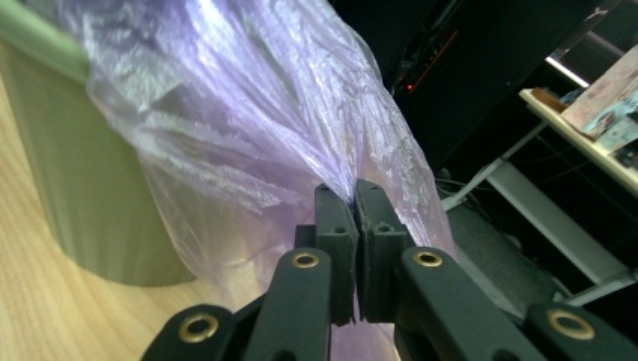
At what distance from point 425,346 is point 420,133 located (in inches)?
76.90

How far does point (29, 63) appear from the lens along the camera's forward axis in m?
0.121

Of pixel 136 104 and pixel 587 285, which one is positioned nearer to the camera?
pixel 136 104

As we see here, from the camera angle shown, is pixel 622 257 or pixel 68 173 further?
pixel 622 257

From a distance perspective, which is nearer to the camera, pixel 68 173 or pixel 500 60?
pixel 68 173

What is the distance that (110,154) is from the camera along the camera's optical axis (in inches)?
5.81

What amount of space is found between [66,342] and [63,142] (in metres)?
0.142

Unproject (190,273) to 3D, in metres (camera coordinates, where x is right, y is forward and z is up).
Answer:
(-0.101, 0.257, -0.073)

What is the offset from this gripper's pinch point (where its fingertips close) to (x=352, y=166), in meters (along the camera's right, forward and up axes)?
(0.004, 0.013, 0.012)

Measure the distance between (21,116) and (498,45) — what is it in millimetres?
1760

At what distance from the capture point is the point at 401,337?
0.073 metres

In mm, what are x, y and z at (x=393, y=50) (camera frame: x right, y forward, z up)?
(334, 1449, 579)

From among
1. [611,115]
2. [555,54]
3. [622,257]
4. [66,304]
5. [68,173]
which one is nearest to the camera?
[68,173]

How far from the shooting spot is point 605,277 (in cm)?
153.1

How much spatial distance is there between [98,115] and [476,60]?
1.802m

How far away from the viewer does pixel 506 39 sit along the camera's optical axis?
1.463 m

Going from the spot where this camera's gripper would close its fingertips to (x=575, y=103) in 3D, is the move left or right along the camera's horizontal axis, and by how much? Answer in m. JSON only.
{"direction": "right", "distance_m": 0.939}

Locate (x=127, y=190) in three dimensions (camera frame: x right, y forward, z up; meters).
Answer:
(-0.097, 0.165, -0.005)

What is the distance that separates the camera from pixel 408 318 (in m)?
0.068

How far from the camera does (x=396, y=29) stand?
4.616ft

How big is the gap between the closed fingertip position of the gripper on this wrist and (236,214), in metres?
0.046

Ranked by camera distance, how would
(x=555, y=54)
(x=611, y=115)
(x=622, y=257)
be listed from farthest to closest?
(x=622, y=257)
(x=555, y=54)
(x=611, y=115)

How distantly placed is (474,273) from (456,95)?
2.924 ft

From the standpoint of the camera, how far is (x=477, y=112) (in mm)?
1531

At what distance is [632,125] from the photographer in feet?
3.603

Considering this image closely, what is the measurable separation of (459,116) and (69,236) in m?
1.706

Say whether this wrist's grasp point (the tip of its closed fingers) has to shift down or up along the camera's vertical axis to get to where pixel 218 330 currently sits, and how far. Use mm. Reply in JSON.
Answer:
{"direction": "down", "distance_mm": 19}
